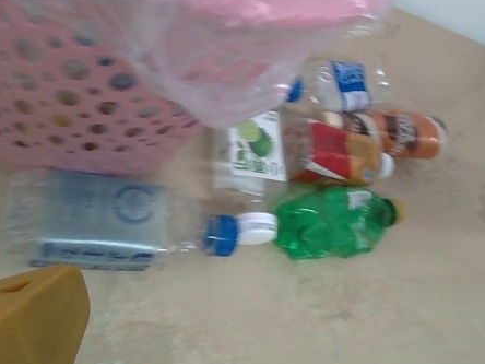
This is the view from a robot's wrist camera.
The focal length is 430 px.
Question: If the gripper travels 600 mm the way it's pointing, do its fingertips pass the point level with the green bottle at x=342, y=222? Return a boolean.
Answer: true

Question: The round pink lattice bin at x=38, y=94 doesn't move. Which way, right or left, does the green bottle at x=342, y=222 need to travel in the image to reach it?
Answer: left

Question: To place the round pink lattice bin at x=38, y=94 at the green bottle at x=342, y=222, would a person move it down or up in the picture?
Answer: down

Question: The green bottle at x=342, y=222 stays put while the round pink lattice bin at x=38, y=94 is moved to it. Is that move closer to the camera or farther from the camera?
Answer: farther

